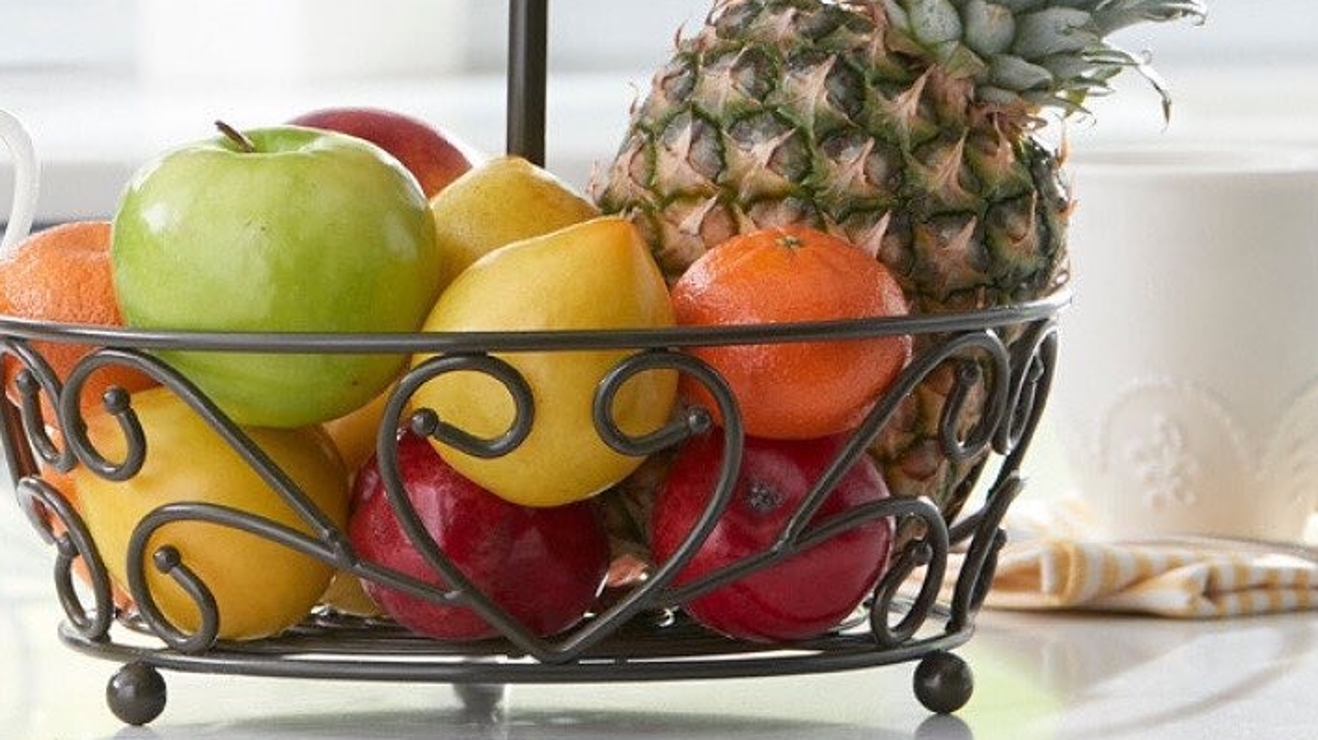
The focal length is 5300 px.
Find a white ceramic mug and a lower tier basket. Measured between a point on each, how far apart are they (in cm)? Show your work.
White ceramic mug: pixel (1244, 328), depth ≈ 144.8 cm
Lower tier basket: pixel (634, 610), depth ≈ 123.7 cm
Gap across the image ≈ 17.6 cm
Depth gap = 144.8 - 123.7 = 21.1 cm
Straight-line distance = √(gap across the image² + depth gap²) = √(17.6² + 21.1²) = 27.5 cm
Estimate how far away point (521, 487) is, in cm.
124.0
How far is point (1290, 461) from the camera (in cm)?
146.1
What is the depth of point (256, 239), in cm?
123.6
